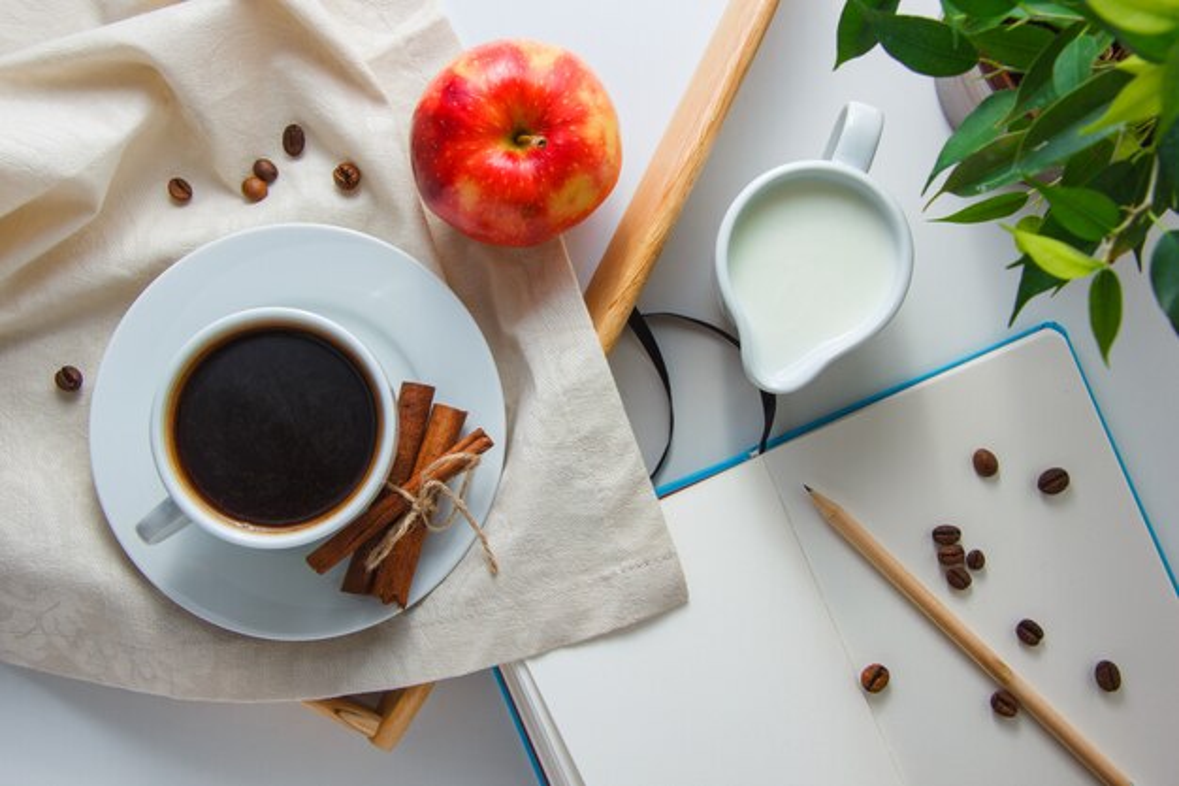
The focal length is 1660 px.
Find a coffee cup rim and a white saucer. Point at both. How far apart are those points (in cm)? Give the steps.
Coffee cup rim: at (245, 528), depth ≈ 58.2 cm
White saucer: at (332, 293), depth ≈ 61.4 cm
Gap across the image ≈ 8.8 cm
Depth gap = 61.4 - 58.2 = 3.2 cm
Total distance = sqrt(gap across the image^2 + depth gap^2) = sqrt(8.8^2 + 3.2^2) = 9.4 cm
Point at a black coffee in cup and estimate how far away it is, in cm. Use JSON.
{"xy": [274, 426], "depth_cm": 59.1}
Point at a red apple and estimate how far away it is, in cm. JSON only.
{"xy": [515, 142], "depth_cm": 59.9}
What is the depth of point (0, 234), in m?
0.612
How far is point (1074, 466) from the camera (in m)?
0.653
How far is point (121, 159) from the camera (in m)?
0.620
